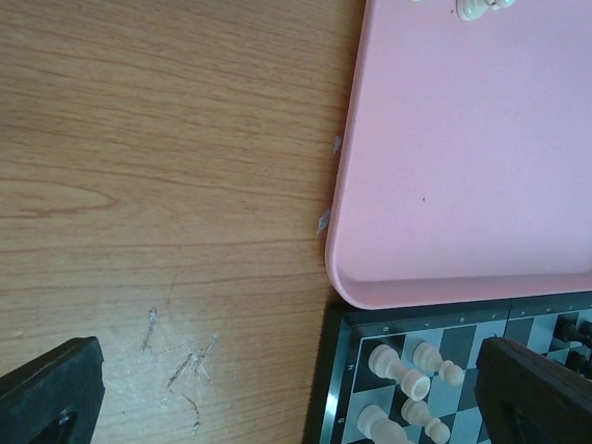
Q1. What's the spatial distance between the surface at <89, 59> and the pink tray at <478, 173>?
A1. 21.8 cm.

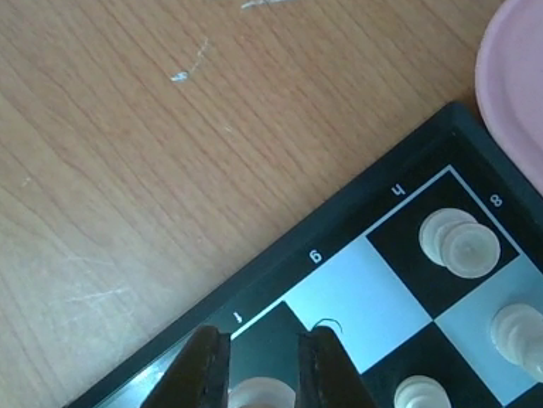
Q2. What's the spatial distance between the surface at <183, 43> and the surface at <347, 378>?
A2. 14.7 cm.

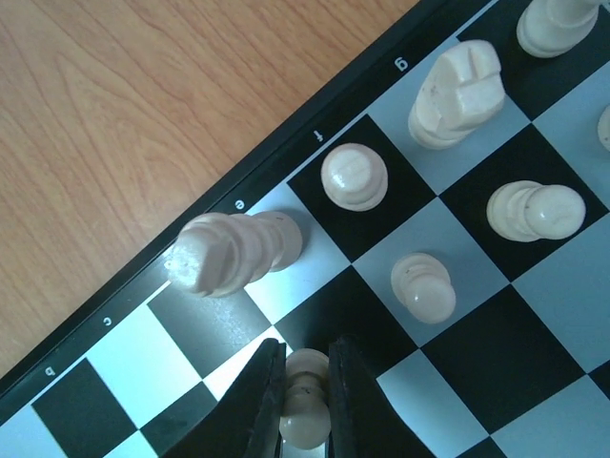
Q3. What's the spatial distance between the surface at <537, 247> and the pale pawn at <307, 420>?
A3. 7.6 cm.

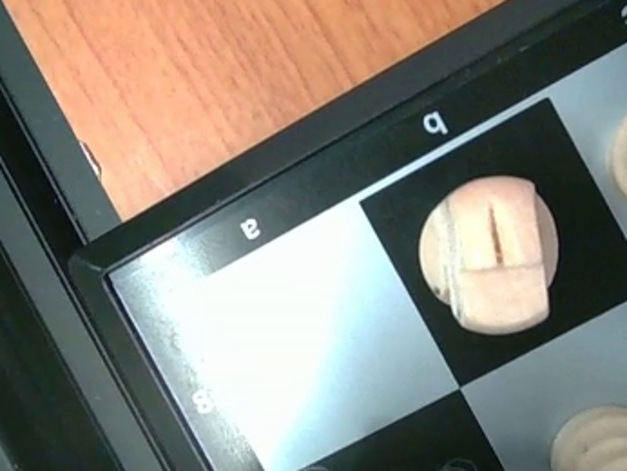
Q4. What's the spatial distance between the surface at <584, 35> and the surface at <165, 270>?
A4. 7.1 cm.

